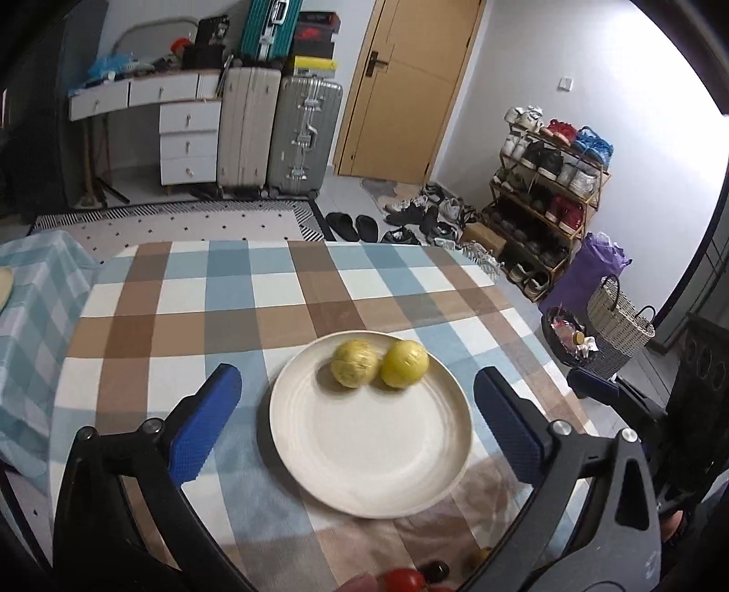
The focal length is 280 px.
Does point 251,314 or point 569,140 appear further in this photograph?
point 569,140

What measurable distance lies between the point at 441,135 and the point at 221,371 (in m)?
2.646

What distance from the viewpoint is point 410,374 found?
0.263m

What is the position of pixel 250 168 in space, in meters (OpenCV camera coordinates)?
(-0.606, -0.666, 1.418)

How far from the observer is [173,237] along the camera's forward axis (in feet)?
3.601

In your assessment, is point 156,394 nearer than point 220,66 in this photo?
Yes

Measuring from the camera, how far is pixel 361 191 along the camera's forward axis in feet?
6.632

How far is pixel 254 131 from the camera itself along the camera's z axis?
4.188 ft

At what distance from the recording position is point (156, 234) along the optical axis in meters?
1.078

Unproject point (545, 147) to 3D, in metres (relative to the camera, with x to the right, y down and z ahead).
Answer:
(1.066, -0.781, 1.179)

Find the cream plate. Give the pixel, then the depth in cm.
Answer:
(364, 455), 22.1 cm

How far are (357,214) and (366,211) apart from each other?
0.275ft

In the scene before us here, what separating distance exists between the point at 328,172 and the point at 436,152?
3.378 feet

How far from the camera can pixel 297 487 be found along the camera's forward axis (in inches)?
7.34

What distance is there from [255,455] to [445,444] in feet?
0.601

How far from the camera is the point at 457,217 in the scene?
1904 millimetres

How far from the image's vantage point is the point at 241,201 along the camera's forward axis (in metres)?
1.472
